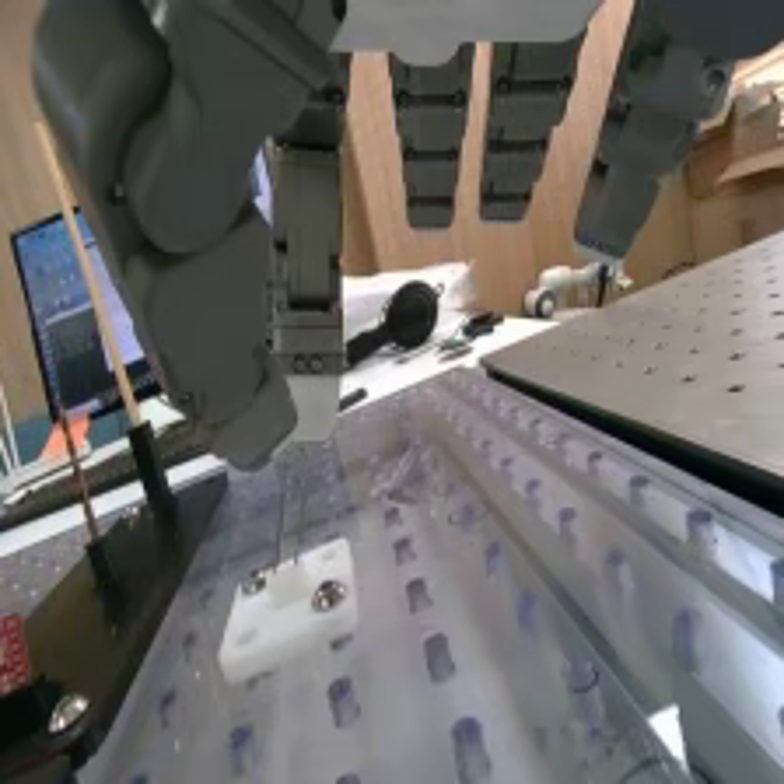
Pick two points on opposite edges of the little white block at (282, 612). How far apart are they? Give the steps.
True span: about 4.1 cm
Edge pixels: (220, 637), (353, 584)
Span in the image = sqrt((353 - 220)^2 + (637 - 584)^2) = 143 px
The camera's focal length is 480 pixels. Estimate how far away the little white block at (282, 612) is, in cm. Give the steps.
Distance = focal length * true span / span in the image = 480 * 4.1 / 143 = 13.8 cm
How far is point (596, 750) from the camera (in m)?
0.08
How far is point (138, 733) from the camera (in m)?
0.13
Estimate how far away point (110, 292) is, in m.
0.97
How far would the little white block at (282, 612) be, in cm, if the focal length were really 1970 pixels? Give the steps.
Distance = focal length * true span / span in the image = 1970 * 4.1 / 143 = 56.5 cm
